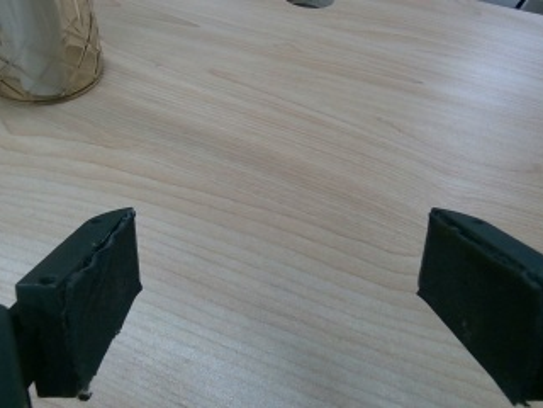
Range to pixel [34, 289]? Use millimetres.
around 58 mm
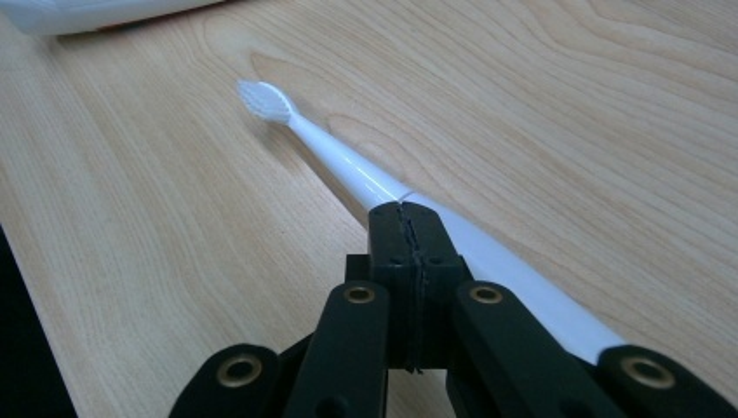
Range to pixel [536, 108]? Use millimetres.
around 148 mm
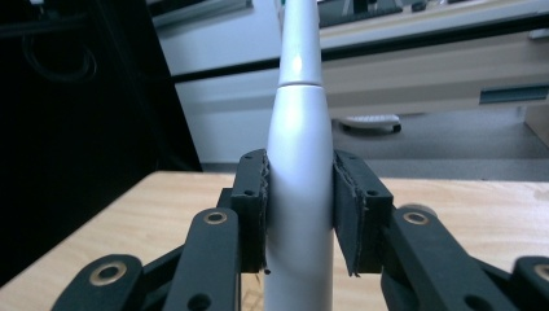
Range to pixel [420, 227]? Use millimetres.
around 66 mm
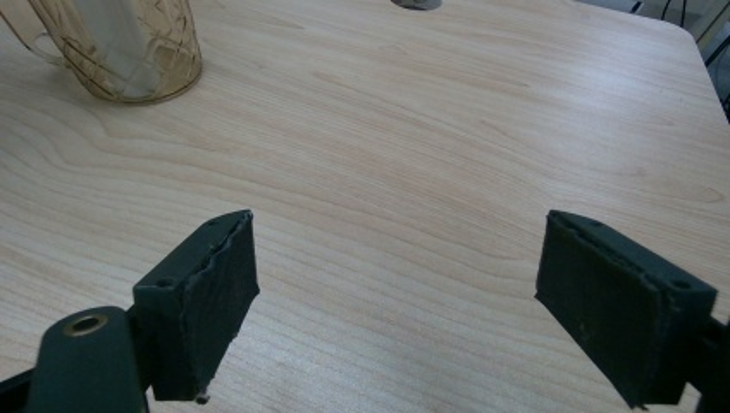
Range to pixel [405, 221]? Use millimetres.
around 182 mm
